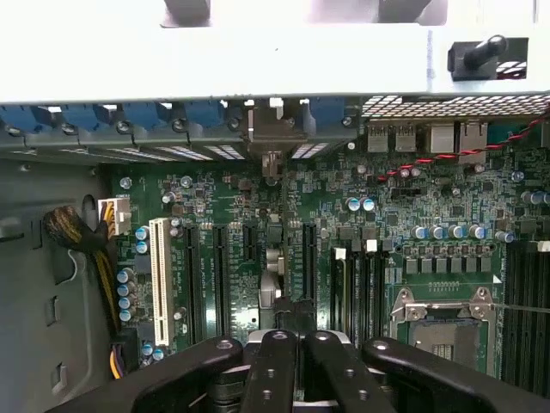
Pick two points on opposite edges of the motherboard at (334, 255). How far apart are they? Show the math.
Physical size: about 27.3 cm
Edge pixels: (118, 249), (505, 260)
Apparent size = sqrt((505 - 118)^2 + (260 - 249)^2) = 387 px
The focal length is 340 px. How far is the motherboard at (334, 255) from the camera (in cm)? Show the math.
Depth = focal length * physical size / apparent size = 340 * 27.3 / 387 = 24.0 cm
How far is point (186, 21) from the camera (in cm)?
23.4
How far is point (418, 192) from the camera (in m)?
0.221
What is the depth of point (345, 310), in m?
0.237
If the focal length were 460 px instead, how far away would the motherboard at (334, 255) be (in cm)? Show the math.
Depth = focal length * physical size / apparent size = 460 * 27.3 / 387 = 32.4 cm
